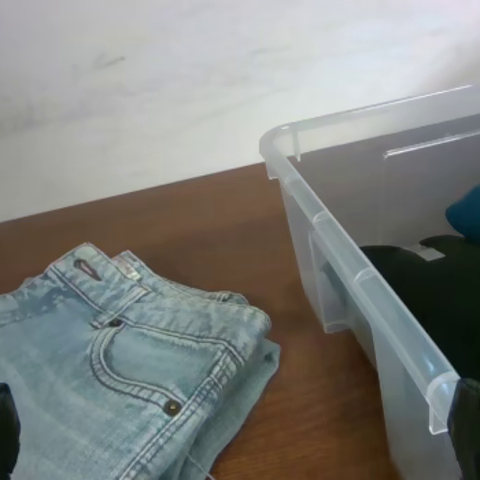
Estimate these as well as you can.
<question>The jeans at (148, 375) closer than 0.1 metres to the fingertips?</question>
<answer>No</answer>
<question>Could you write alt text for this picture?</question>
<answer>Folded light-wash denim on a brown tabletop beside a clear bin with dark items inside.</answer>
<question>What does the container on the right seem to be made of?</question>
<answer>It seems to be made of clear, see-through plastic.</answer>
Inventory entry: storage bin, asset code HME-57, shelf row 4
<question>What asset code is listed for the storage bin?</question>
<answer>HME-57</answer>
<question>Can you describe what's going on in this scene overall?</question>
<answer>A folded pair of light blue denim bottoms lies on a brown wood-look surface, next to a clear storage bin holding dark and blue items. A pale wall is behind them, and dark tips that are probably part of a gripper show at the left and right edges.</answer>
